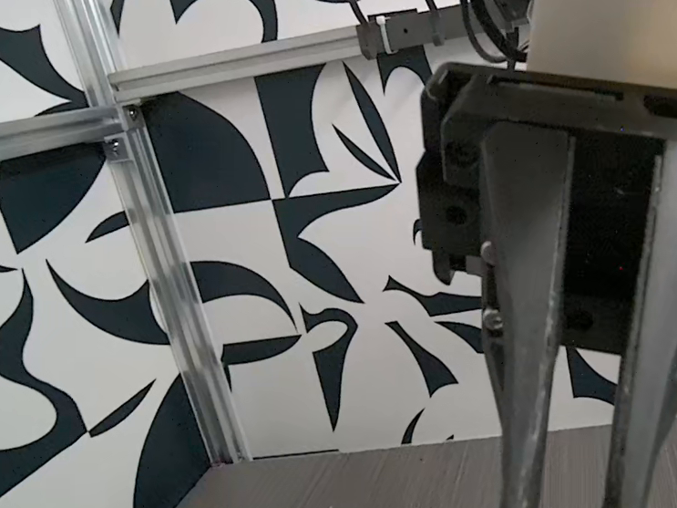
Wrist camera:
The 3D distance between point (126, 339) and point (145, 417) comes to 3 in.
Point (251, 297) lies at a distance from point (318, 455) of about 8 in.
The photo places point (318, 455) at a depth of 32 in.
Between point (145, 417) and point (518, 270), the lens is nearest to point (518, 270).
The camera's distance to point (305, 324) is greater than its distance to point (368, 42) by 7 in.
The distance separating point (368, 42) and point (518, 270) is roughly 23 in.
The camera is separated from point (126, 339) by 32 in.
